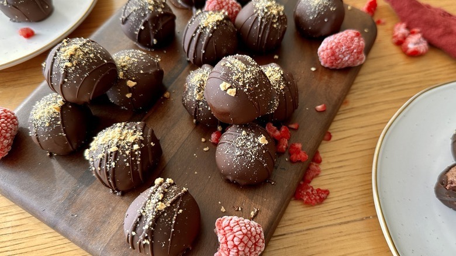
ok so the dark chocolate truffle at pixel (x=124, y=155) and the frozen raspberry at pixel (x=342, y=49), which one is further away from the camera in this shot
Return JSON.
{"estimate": "frozen raspberry"}
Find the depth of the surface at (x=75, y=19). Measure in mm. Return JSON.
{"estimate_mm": 302}
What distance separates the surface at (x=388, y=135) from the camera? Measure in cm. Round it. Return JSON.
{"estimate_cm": 26}
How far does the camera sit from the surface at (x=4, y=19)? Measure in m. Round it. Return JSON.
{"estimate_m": 0.30}
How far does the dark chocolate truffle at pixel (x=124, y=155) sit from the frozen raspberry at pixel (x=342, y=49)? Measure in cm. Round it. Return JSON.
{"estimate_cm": 12}
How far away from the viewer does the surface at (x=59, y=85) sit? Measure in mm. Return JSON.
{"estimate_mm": 237}
